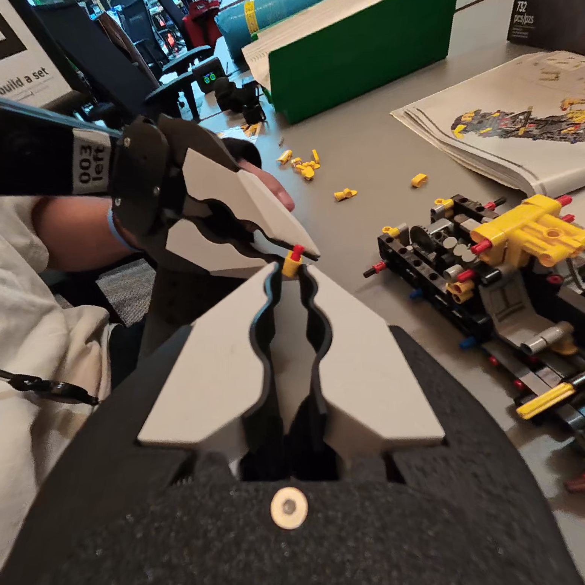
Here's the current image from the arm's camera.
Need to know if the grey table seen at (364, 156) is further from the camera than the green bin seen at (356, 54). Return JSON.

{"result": false}

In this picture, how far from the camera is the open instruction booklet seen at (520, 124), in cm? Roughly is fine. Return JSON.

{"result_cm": 30}

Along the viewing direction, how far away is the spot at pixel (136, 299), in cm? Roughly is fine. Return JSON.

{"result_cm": 153}

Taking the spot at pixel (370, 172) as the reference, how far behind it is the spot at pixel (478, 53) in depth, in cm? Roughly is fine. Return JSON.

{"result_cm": 11}

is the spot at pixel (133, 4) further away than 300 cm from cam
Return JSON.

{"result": true}

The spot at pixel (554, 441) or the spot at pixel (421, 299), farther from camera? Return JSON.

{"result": "spot at pixel (421, 299)"}

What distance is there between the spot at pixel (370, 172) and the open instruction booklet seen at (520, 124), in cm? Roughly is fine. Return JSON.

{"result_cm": 15}

